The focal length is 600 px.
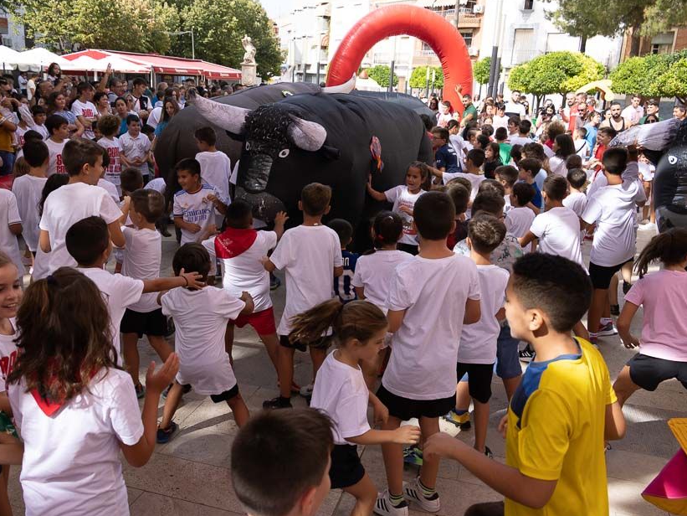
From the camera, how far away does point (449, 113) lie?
1380 centimetres

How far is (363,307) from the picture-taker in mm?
2765

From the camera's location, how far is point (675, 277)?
3.73m

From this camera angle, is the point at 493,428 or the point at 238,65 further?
the point at 238,65

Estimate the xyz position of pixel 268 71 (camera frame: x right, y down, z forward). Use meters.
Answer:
(-6.04, -14.84, 48.48)

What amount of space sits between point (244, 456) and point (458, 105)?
13.7m

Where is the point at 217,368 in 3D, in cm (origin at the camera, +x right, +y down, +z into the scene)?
(-77, 68, 367)

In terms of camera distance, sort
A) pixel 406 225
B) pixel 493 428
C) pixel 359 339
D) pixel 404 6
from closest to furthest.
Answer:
1. pixel 359 339
2. pixel 493 428
3. pixel 406 225
4. pixel 404 6

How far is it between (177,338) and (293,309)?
0.86 meters

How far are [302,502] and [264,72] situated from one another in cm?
4936

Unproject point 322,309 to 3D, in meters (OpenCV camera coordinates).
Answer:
(-0.10, 0.26, 2.97)

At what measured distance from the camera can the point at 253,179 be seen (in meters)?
5.61

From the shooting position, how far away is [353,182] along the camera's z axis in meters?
6.27

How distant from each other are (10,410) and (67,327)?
74 centimetres

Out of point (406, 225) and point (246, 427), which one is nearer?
point (246, 427)

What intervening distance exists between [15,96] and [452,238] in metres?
10.0

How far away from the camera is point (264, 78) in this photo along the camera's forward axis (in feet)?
154

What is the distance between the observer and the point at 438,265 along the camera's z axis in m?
3.23

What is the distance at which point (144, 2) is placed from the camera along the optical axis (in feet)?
109

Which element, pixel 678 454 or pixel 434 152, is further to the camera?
pixel 434 152

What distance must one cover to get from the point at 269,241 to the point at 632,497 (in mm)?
2917

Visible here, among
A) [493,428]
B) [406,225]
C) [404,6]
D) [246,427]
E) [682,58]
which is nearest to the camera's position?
[246,427]

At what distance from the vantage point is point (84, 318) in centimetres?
198
